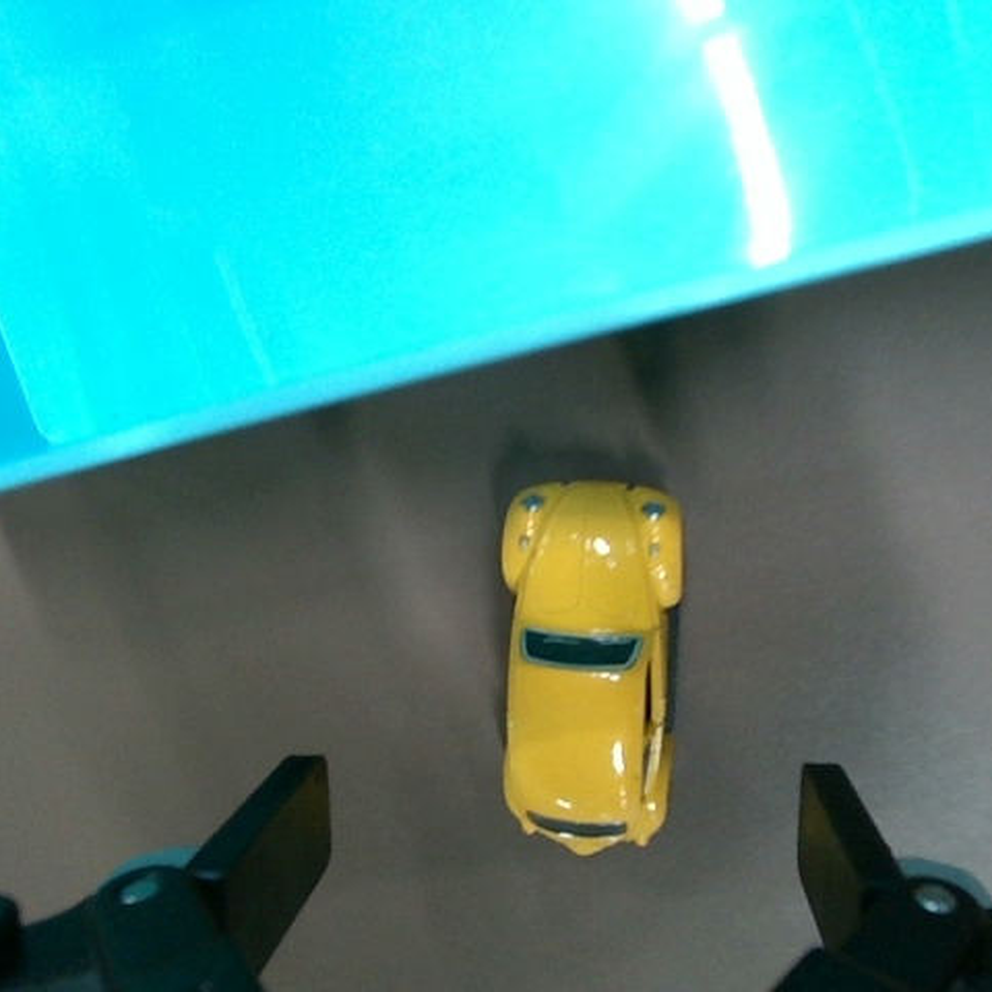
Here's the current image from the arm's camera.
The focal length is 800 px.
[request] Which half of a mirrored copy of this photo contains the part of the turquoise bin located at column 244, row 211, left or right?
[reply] right
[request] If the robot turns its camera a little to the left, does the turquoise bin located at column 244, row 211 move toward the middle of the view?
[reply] yes
